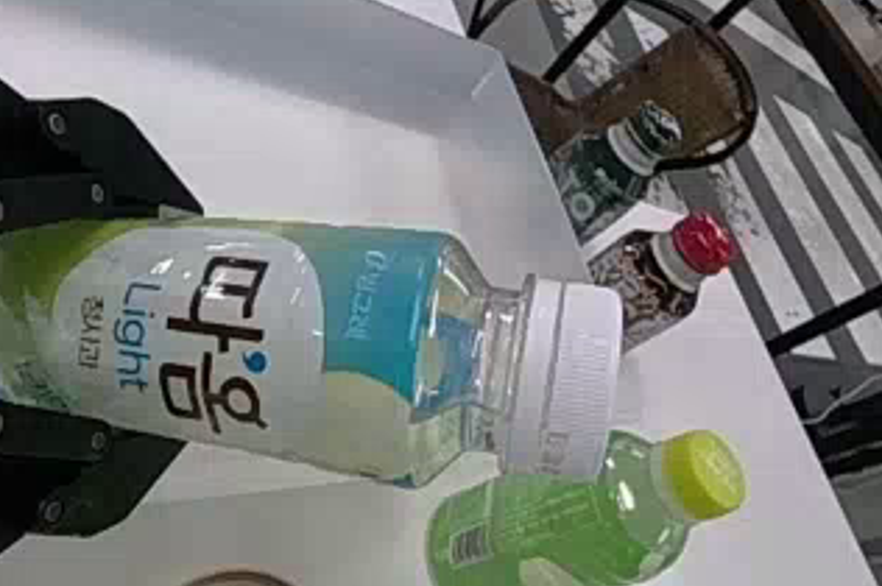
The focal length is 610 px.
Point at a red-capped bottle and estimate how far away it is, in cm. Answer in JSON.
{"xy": [657, 266], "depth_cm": 35.9}
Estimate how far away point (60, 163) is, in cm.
11.8
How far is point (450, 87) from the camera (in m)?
0.437
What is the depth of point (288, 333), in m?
0.107
